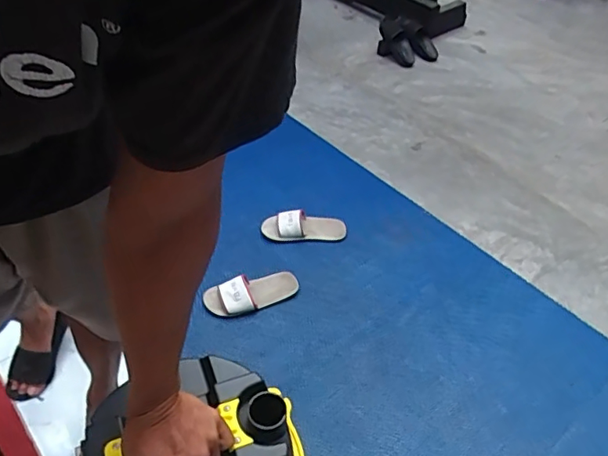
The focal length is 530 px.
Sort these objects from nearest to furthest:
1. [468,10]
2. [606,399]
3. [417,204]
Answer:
[606,399] < [417,204] < [468,10]

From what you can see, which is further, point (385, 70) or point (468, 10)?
point (468, 10)

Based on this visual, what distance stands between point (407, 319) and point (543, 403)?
0.382 meters

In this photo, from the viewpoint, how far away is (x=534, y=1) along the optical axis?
8.384 feet

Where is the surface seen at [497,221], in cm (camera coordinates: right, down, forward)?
(62.0, -2.1, 169.0)

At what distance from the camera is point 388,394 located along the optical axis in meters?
1.285

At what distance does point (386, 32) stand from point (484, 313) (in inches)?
52.30

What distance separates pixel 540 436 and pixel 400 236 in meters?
0.662

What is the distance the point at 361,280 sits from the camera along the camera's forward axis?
1.531 meters

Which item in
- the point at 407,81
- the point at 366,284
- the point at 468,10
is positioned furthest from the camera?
the point at 468,10

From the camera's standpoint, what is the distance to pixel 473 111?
2053 millimetres

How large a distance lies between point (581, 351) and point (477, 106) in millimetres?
1063

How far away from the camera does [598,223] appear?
1.659 metres

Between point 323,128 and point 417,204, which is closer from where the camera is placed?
point 417,204

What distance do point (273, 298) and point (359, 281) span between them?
0.268 m

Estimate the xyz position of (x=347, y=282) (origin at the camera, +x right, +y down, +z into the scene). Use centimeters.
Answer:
(12.6, 15.7, 152.1)

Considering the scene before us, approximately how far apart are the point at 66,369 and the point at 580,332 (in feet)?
4.294

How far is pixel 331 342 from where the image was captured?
1369 millimetres

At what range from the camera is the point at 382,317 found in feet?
4.737

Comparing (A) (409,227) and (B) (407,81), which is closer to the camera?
(A) (409,227)

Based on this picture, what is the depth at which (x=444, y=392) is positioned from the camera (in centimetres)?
130.5

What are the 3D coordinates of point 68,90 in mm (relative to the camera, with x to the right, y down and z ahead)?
(-148, -86, 330)

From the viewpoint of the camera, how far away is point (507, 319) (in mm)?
1439
